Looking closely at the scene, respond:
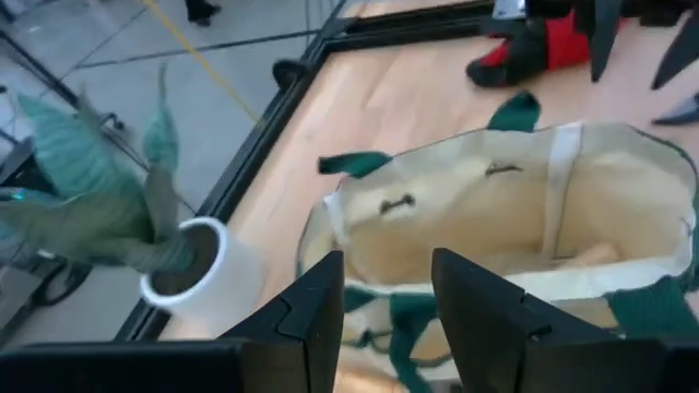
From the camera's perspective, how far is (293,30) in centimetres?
282.3

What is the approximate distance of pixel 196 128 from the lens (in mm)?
2368

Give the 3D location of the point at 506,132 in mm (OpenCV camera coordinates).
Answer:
(93, -41, 213)

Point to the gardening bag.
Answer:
[513, 218]

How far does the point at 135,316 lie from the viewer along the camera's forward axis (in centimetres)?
38.6

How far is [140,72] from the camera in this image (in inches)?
132.15

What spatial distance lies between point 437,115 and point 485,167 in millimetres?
249

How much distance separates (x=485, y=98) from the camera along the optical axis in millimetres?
444

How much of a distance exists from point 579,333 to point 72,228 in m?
0.26

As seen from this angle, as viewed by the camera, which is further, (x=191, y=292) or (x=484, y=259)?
(x=191, y=292)

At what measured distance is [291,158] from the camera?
0.49 metres

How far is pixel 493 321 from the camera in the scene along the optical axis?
0.225ft

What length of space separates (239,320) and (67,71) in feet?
16.15

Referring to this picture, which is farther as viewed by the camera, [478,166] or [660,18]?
[660,18]

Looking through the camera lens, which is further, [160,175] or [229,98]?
[229,98]

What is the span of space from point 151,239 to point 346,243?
16.5 cm

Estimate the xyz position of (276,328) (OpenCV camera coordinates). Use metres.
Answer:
(-0.013, 0.022, 0.061)

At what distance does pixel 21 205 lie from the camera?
0.589 feet
